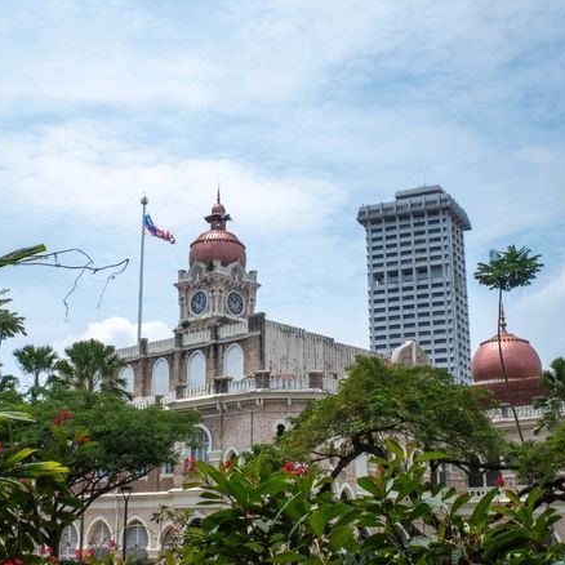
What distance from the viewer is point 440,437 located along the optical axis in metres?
21.6

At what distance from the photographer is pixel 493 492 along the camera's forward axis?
454 cm

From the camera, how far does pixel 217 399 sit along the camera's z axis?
38889 mm

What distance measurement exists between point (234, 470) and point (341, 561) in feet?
2.33

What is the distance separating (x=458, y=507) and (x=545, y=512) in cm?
43

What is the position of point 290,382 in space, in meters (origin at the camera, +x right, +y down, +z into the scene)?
(0.34, 4.16, 38.35)

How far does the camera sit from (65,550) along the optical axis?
42280 mm

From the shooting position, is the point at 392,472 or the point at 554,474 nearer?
the point at 392,472

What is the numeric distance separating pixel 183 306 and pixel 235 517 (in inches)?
1659

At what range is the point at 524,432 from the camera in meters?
35.9

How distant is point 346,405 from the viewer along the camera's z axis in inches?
848

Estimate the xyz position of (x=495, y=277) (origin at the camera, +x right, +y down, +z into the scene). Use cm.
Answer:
(840, -18, 3632)

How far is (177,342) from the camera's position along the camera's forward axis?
4437 cm

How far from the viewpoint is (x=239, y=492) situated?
4419 millimetres

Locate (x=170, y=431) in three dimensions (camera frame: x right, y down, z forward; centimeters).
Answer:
(-410, 546, 3368)

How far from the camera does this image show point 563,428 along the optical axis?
2749 cm

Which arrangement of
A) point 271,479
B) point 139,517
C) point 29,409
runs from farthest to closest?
1. point 139,517
2. point 29,409
3. point 271,479

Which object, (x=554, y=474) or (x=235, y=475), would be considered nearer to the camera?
(x=235, y=475)

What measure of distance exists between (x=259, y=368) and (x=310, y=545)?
36072 millimetres

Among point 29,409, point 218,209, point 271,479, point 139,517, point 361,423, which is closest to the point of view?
point 271,479

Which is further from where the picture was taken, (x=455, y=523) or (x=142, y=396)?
(x=142, y=396)

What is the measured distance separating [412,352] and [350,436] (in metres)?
20.4

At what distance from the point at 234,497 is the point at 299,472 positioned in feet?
5.85
